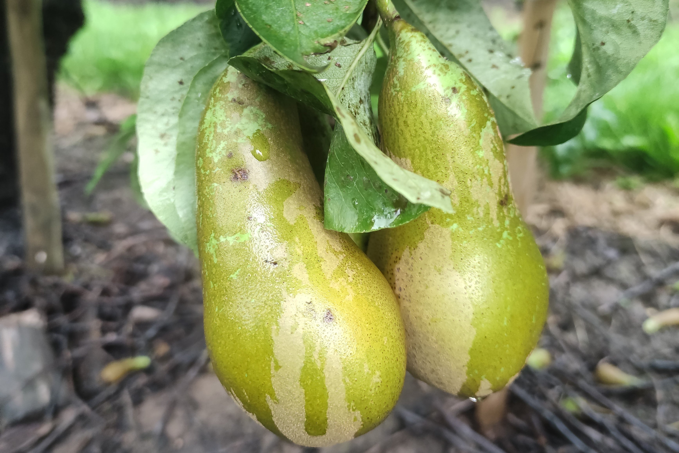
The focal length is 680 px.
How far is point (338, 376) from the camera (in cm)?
18.6
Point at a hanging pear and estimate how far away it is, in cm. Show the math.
Position in the image: (463, 247)
Opposite edges: (417, 30), (487, 394)
Apparent size = sqrt((487 - 417)**2 + (394 - 30)**2) = 371 px
Actual size ~ 11.1 cm
Distance from the camera = focal length * actual size / apparent size = 680 * 11.1 / 371 = 20.3 cm
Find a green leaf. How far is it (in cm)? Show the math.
Position in the image: (165, 120)
Opposite edges: (172, 234), (186, 22)
Apparent size = sqrt((186 - 172)**2 + (234 - 22)**2) = 212 px
Actual size ~ 7.0 cm
Distance from the camera = focal length * actual size / apparent size = 680 * 7.0 / 212 = 22.5 cm
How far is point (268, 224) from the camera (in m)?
0.194
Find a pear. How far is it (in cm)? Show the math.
Position in the image: (286, 280)
Opposite edges: (221, 76), (340, 440)
Apparent size = sqrt((340 - 221)**2 + (440 - 76)**2) = 383 px
Actual size ~ 10.8 cm
Distance from the camera = focal length * actual size / apparent size = 680 * 10.8 / 383 = 19.2 cm
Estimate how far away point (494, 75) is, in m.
0.237
